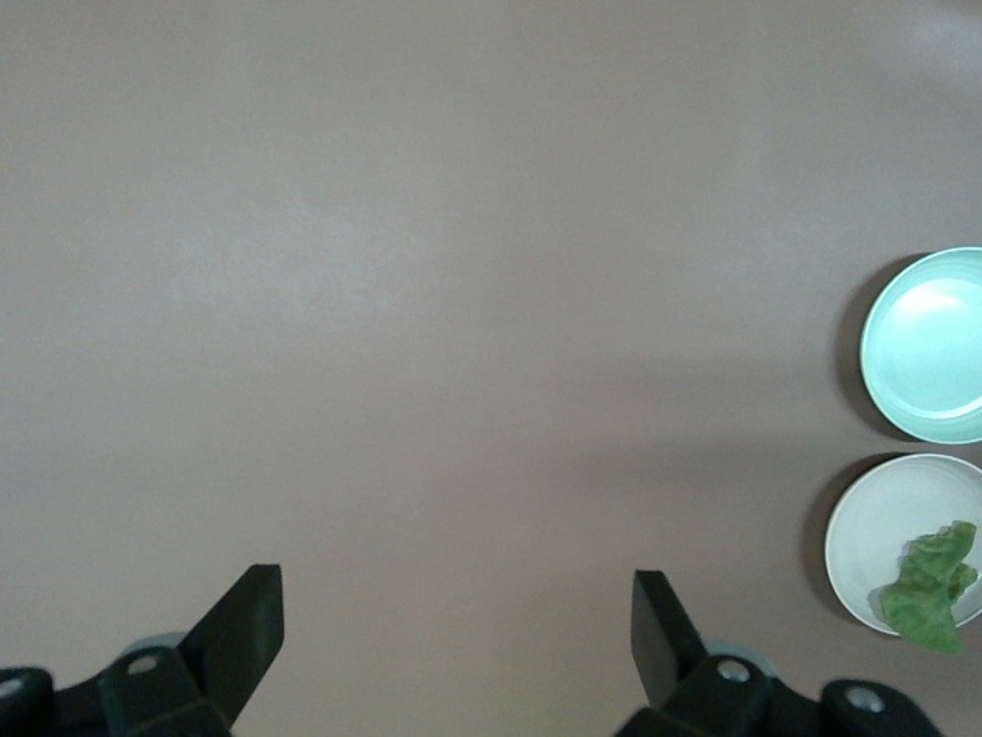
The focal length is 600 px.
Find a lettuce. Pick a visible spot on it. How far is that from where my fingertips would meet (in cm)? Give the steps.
Where the fingertips would meet: at (458, 600), depth: about 16.4 cm
Lettuce: at (936, 576), depth: about 61.2 cm
Forward = object depth - fingertip depth = 61.2 - 16.4 = 44.8 cm
Right of the fingertips: about 46.8 cm
Down from the fingertips: about 14.7 cm
Straight-line distance = sqrt(forward^2 + right^2 + down^2) = sqrt(44.8^2 + 46.8^2 + 14.7^2) = 66.4 cm
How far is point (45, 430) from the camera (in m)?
0.63
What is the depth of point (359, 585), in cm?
64.8
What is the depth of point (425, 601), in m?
0.65
